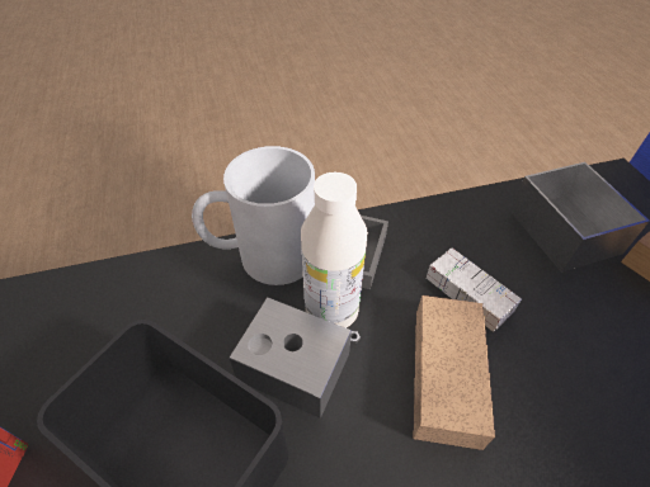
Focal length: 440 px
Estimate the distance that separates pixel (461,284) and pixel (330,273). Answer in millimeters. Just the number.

146

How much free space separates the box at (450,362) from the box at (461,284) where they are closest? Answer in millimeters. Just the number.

5

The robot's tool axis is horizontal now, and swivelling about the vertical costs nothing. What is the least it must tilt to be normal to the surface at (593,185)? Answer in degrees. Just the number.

0

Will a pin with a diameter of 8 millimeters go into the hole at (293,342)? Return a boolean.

True

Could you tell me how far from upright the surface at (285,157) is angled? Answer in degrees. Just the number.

0

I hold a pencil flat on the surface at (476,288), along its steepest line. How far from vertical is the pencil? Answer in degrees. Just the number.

90

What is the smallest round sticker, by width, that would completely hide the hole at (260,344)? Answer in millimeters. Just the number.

19

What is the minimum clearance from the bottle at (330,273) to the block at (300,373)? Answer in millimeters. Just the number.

12

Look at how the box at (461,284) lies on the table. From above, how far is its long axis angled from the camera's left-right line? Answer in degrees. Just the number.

49

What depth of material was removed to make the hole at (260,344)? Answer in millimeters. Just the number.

7

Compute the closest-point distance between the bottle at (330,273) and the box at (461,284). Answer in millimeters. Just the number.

76

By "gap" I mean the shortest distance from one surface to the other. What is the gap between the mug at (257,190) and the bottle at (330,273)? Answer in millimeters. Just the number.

20

